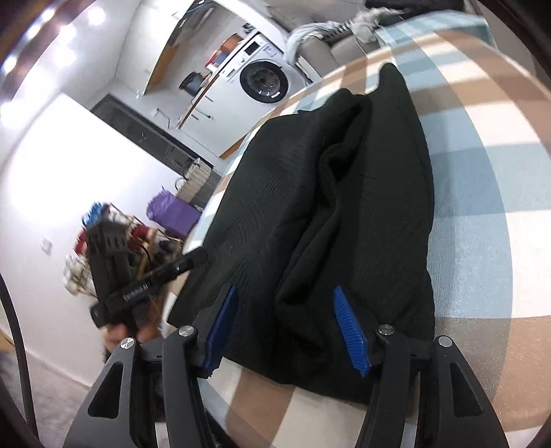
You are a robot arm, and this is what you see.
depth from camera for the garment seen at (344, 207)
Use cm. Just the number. 17.3
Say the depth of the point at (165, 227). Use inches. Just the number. 61.4
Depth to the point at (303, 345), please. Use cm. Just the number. 14.2
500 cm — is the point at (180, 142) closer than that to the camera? Yes.
